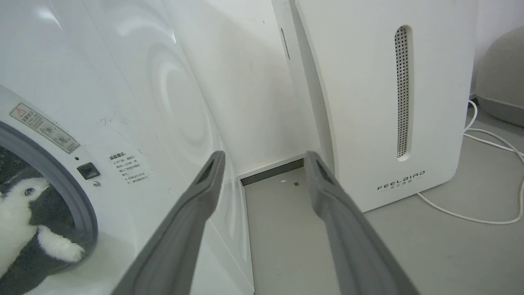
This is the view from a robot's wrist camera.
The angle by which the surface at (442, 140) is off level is 87°.
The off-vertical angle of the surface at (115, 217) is 2°.
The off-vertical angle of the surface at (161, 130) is 1°.
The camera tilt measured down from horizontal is 28°.
